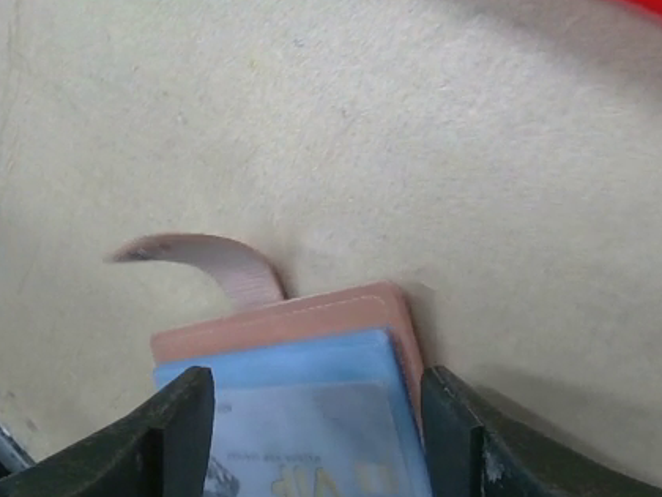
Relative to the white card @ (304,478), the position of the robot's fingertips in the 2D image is higher.
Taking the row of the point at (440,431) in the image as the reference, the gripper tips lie above it.
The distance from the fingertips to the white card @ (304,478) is 4.4 cm.
